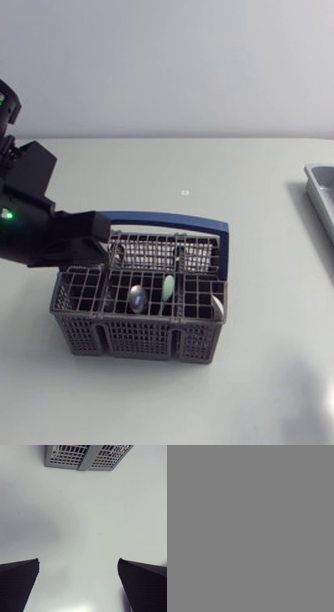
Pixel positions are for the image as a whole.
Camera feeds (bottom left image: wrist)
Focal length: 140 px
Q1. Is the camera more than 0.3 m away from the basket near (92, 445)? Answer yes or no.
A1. No.

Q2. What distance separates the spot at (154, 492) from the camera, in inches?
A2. 12.3

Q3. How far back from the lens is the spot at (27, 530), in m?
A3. 0.195

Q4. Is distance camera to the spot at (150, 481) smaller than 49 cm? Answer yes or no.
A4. Yes.

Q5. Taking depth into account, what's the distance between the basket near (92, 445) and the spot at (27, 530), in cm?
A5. 16.4

